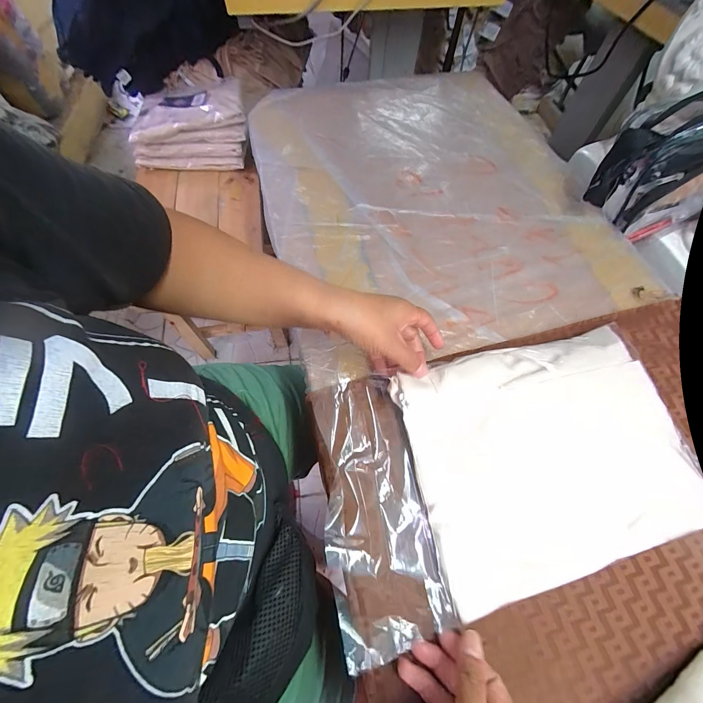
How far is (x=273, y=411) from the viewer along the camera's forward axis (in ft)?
1.448

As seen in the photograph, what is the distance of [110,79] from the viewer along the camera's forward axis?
766 mm

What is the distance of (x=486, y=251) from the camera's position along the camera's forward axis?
435 millimetres

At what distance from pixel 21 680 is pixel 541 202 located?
640 mm

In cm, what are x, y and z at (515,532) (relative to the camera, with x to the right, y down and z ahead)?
(14.8, 16.3, 27.9)

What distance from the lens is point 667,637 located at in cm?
26.4

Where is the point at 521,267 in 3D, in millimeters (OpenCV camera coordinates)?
(233, -116, 424)

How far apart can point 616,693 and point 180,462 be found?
379 millimetres

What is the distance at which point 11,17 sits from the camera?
1.044 m

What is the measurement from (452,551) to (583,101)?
1176mm

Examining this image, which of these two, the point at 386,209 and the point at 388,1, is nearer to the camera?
the point at 386,209

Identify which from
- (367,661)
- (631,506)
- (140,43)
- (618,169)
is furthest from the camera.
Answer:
(140,43)

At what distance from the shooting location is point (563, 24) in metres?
0.877

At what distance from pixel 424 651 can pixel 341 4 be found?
0.929 m

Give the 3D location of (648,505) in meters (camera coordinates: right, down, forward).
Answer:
(0.278, 0.143, 0.289)

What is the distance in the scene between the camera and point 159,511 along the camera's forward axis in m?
0.161

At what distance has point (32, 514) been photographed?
0.121 meters

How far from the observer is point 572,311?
39.0 centimetres

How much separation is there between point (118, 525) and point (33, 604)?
0.034 m

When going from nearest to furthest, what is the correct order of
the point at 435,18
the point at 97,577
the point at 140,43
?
the point at 97,577 → the point at 140,43 → the point at 435,18

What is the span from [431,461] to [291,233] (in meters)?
0.336

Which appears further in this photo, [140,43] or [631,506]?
[140,43]

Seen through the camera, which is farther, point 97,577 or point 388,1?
point 388,1
